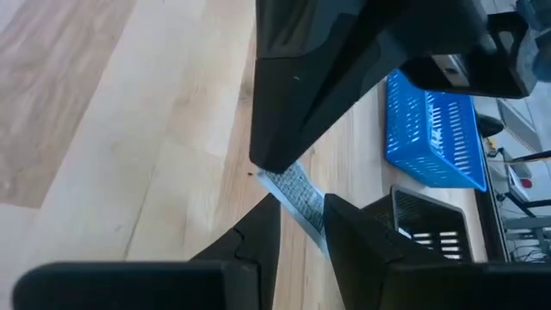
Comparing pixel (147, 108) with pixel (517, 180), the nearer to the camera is pixel (147, 108).
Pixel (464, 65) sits 12.8 centimeters from the camera.
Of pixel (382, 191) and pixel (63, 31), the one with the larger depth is pixel (382, 191).
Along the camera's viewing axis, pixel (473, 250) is 36.5 centimeters out.
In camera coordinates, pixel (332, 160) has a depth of 25.7 centimeters.
